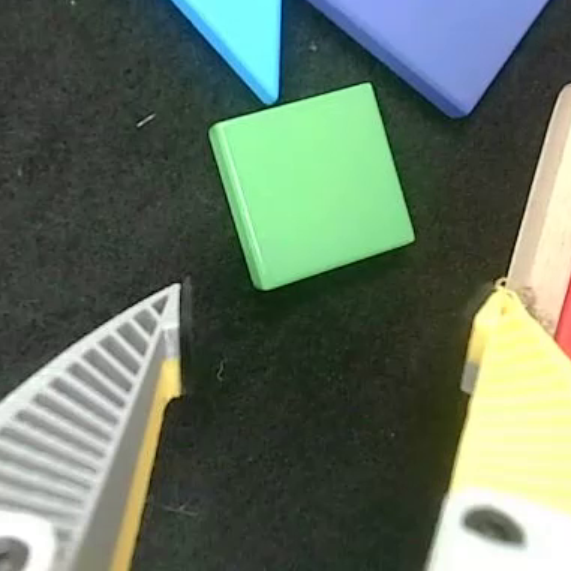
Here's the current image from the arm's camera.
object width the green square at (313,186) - 36 mm
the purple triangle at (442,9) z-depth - 144 mm
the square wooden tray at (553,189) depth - 151 mm
